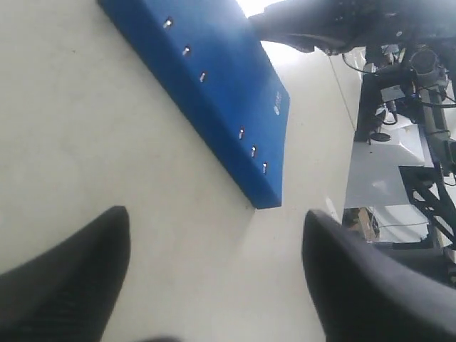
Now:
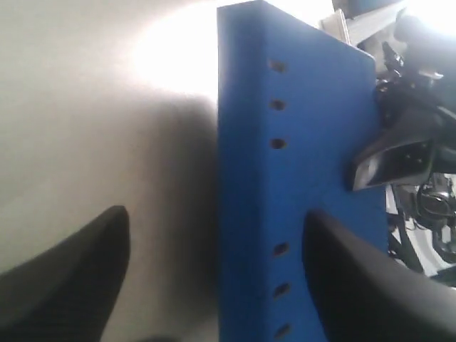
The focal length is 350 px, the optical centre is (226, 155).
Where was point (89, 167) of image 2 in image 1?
out of view
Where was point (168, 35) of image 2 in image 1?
out of view
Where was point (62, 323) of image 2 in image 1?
on the gripper
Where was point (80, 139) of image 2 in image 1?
out of view
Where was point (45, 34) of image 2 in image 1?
out of view
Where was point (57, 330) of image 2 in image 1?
on the gripper
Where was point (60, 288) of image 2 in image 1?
on the gripper
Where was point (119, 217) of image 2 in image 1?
on the gripper
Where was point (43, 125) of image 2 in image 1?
out of view
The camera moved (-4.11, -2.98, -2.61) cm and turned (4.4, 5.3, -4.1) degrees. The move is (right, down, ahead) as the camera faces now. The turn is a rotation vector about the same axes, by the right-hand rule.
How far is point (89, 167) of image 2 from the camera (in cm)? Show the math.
In image 1: out of view, so can't triangulate
Depth: about 15.4 cm
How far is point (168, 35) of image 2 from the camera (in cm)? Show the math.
In image 1: out of view, so can't triangulate
Depth: about 23.5 cm
